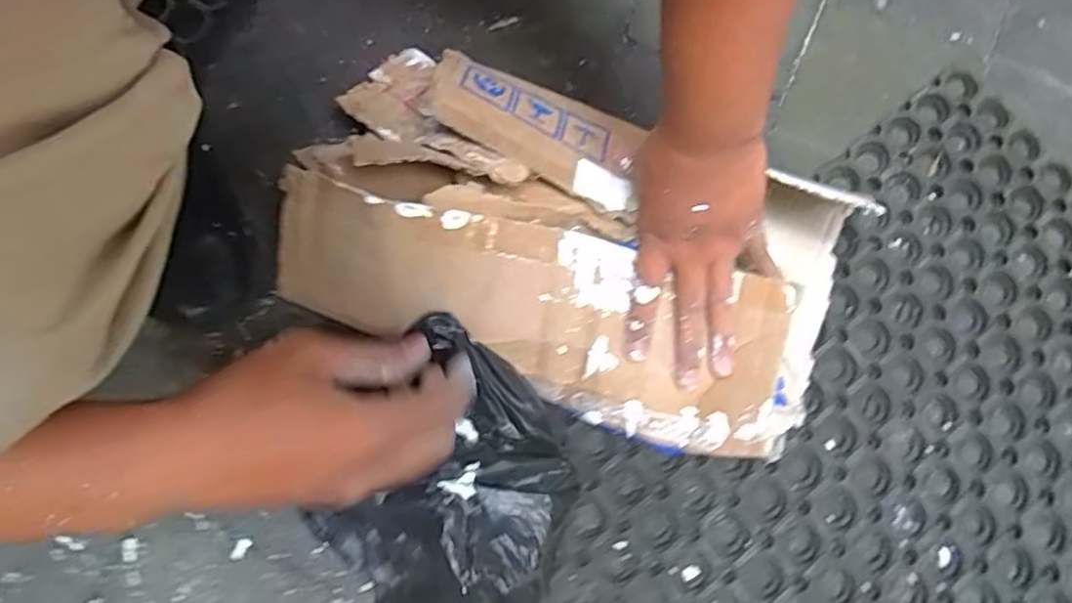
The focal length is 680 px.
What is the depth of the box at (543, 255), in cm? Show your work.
Endpoints: (284, 167), (813, 358)
True size ≈ 38.2 cm
Size in pixels = √((813 − 284)² + (358 − 167)²) = 562 px
Distance = focal length × true size ÷ size in pixels = 680 × 38.2 ÷ 562 = 46.2 cm
